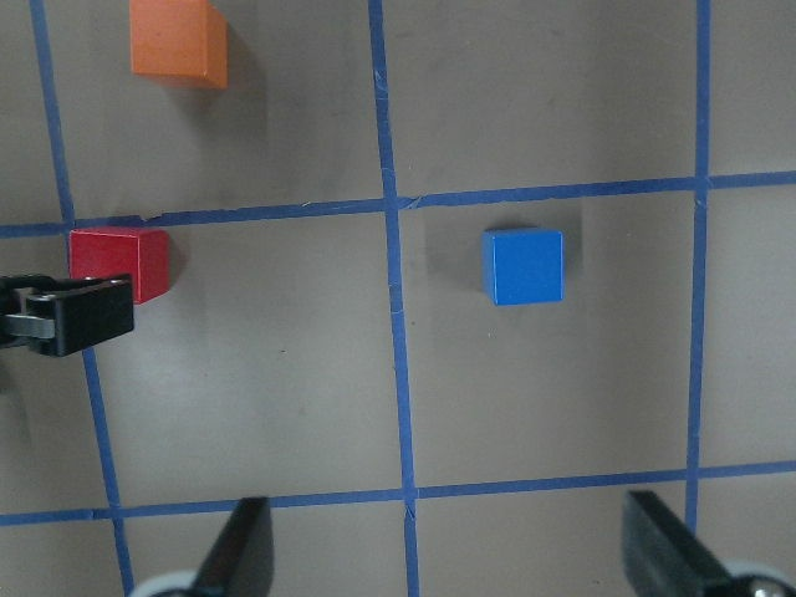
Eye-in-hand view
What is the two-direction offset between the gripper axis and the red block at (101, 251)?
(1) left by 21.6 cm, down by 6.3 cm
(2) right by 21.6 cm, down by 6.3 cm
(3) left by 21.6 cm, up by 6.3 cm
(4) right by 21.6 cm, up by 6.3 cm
3
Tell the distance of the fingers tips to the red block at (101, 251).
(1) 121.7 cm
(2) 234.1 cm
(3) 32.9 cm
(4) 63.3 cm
3
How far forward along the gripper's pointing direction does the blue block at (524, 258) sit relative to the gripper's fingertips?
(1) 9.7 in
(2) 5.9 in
1
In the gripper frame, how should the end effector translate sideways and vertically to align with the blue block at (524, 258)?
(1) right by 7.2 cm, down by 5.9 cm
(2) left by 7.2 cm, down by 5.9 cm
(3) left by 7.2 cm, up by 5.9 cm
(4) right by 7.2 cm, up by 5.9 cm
4
